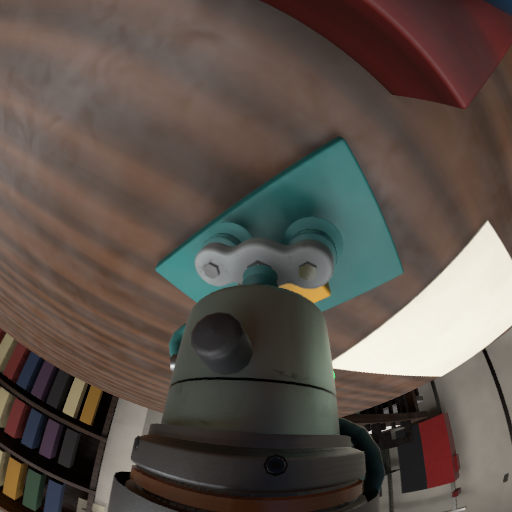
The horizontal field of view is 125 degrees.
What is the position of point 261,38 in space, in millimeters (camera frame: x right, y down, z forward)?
(3, -106, 80)

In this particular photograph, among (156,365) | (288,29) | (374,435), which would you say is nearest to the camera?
(288,29)

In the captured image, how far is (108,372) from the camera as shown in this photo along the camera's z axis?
0.403 metres

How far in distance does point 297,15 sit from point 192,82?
0.063 meters

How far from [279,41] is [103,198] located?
0.150 meters

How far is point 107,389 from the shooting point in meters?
0.537

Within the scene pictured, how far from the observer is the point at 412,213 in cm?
13.7

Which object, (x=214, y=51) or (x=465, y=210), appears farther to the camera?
(x=465, y=210)

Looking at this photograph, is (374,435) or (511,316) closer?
(511,316)

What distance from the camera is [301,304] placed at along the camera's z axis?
6.7 cm

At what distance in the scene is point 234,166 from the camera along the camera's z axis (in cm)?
12.7

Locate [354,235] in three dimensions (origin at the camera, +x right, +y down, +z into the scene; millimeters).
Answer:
(63, -13, 141)

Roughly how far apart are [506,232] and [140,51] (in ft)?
1.059

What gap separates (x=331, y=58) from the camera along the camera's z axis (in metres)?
0.084

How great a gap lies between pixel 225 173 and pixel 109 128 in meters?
0.081

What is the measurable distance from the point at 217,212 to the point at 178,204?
0.026 metres

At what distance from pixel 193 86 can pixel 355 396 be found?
1.772 feet

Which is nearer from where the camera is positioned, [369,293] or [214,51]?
[214,51]

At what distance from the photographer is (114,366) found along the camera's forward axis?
1.198 feet

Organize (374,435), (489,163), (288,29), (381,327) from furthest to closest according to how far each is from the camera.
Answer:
(374,435), (381,327), (489,163), (288,29)

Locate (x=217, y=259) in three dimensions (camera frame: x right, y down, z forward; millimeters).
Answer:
(-19, 2, 114)

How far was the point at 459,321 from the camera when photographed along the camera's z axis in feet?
0.717

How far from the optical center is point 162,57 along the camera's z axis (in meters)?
0.085
